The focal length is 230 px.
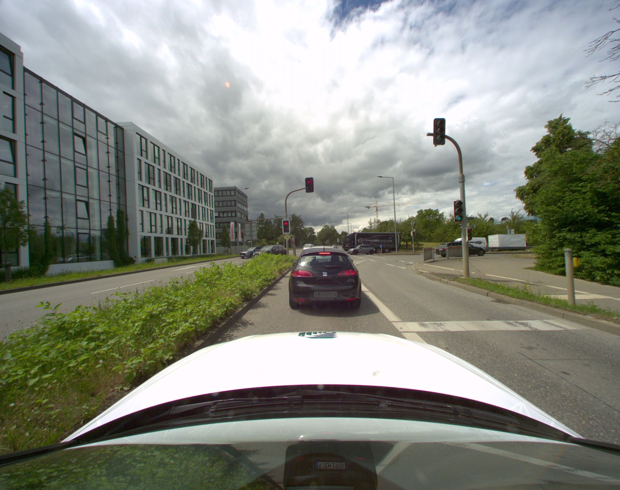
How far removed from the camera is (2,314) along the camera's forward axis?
226 inches

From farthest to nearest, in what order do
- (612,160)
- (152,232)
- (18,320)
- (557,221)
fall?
(152,232), (557,221), (612,160), (18,320)

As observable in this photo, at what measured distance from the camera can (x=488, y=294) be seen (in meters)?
6.54

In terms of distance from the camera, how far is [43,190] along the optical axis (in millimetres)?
21672

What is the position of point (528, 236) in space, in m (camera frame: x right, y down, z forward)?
(11.67, -0.37, 12.63)

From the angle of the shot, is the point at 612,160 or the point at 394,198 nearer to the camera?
the point at 612,160

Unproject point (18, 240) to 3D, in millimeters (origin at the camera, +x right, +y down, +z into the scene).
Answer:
(-18520, -202, 14510)

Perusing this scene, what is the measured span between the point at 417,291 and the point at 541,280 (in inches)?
217

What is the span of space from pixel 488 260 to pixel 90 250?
38.6 meters

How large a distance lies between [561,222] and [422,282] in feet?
23.3

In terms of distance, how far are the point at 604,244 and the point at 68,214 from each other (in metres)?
43.6

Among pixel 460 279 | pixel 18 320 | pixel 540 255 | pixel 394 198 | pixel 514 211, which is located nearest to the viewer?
pixel 18 320

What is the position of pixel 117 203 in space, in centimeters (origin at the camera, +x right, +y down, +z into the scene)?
(-2620, -525, 3091)

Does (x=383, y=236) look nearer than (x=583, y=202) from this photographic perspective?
No

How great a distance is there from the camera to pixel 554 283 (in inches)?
327

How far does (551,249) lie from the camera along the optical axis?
10682mm

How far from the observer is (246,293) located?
19.2 feet

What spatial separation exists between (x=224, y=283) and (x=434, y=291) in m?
6.54

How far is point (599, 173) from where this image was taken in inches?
344

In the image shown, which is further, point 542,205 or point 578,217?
point 542,205

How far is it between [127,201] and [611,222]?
140ft

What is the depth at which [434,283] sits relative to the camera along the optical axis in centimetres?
869

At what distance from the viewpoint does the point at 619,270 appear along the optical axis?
26.8ft
